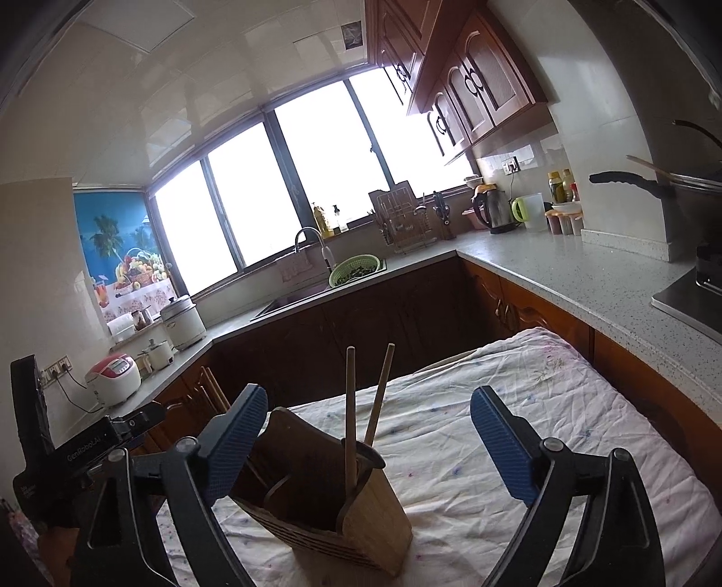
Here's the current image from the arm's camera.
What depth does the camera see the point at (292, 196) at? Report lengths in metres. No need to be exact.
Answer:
1.9 m.
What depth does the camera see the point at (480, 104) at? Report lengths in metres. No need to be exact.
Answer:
0.8 m.
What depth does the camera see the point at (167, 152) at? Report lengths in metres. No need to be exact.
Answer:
1.6 m.
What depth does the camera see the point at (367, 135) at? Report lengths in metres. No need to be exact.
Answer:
1.7 m.
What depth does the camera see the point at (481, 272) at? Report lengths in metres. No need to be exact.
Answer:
1.0 m.
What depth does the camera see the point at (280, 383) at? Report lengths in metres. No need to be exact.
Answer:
1.5 m.
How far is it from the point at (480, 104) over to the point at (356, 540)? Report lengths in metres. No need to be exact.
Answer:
1.3 m.
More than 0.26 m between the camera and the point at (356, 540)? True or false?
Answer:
False.
